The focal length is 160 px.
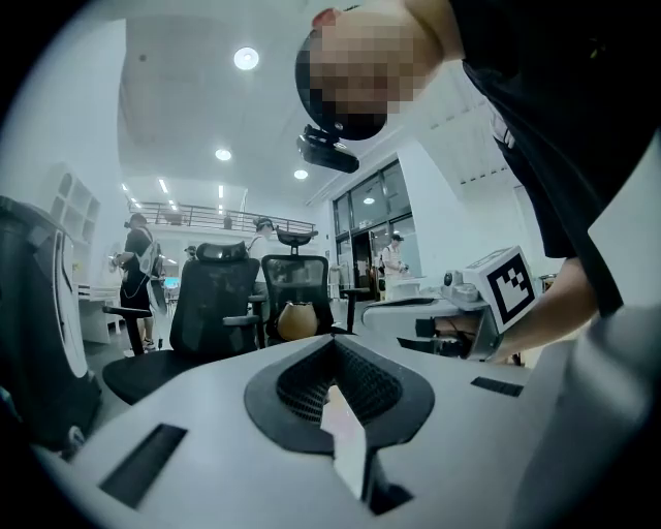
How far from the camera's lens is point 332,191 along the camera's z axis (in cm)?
618.9

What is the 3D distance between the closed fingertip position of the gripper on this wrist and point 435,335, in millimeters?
93

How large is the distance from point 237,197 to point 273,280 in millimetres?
6740

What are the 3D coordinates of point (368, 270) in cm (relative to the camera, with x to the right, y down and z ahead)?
(138.4, 27.1, 572.9)

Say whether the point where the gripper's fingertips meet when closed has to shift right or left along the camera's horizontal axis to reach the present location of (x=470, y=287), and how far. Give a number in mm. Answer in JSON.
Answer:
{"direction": "right", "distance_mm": 145}

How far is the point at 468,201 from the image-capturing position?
8.590 feet

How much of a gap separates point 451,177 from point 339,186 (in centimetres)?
437.7

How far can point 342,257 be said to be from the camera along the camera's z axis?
629.9 centimetres

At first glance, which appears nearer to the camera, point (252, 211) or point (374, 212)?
point (374, 212)

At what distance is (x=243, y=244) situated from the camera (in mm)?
977

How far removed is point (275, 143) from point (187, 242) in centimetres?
428.8

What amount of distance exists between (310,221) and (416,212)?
4.70 m

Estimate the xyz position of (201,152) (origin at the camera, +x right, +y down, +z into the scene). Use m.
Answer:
(-4.416, -3.787, 3.723)

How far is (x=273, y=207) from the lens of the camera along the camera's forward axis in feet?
20.52

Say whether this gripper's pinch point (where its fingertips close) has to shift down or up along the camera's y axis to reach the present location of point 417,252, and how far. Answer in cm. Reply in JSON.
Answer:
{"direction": "up", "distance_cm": 33.4}

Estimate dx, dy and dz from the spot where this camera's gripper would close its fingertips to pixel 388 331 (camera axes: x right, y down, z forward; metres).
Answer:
(0.050, 0.015, 0.034)

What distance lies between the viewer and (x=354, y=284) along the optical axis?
18.398 ft

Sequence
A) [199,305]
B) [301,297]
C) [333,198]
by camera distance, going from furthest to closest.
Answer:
1. [333,198]
2. [301,297]
3. [199,305]

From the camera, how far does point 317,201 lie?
22.565ft

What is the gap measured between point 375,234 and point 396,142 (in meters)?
2.97

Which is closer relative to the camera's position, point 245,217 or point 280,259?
point 280,259

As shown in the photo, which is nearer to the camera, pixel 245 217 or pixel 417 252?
pixel 417 252

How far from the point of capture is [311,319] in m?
0.91

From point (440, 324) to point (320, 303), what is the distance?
1.08m

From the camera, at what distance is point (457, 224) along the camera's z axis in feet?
9.44

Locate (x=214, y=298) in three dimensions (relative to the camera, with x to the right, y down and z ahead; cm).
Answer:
(-67.8, 20.4, 77.0)

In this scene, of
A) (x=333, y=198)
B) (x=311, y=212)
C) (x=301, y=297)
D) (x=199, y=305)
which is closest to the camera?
(x=199, y=305)
